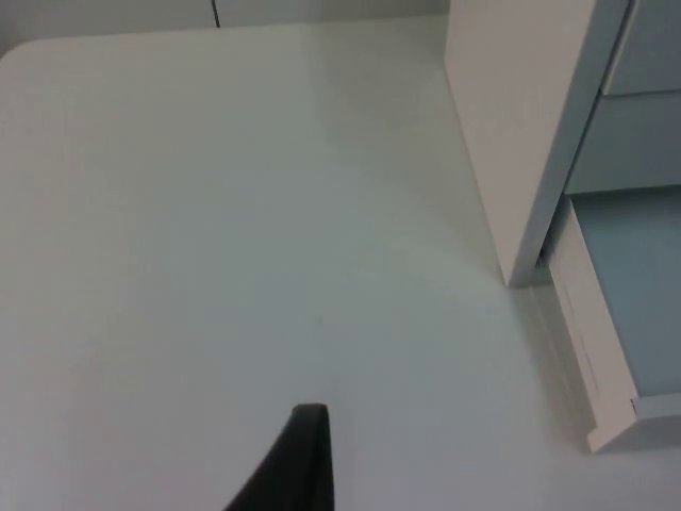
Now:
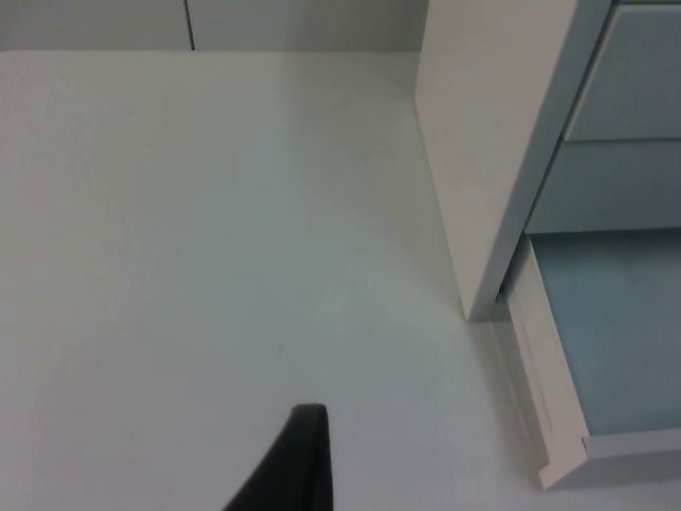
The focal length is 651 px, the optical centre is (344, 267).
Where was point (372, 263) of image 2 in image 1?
[408, 233]
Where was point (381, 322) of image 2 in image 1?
[419, 291]
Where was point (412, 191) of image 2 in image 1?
[445, 157]
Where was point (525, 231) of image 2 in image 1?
[565, 192]
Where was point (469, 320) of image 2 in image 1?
[509, 287]
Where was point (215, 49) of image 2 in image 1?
[240, 25]
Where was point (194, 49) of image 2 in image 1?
[217, 27]
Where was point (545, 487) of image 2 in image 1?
[593, 450]
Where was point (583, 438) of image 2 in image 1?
[632, 399]
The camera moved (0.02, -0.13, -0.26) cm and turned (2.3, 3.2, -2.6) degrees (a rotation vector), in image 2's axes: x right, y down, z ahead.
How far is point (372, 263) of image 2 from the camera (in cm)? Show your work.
Match in image 1: (408, 233)
Lens distortion: small
Without the rotation = (408, 233) rotated by (-2.3, -3.2, 2.6) degrees = (372, 261)
Disparity in y = 261 − 263 = -2 px, too small to triangulate
Depth by eye ≈ 49.9 cm
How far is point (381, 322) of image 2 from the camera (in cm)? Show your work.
Match in image 1: (419, 291)
Lens distortion: small
Without the rotation = (419, 291) rotated by (-2.3, -3.2, 2.6) degrees = (381, 320)
Disparity in y = 320 − 322 = -2 px, too small to triangulate
Depth by eye ≈ 46.6 cm
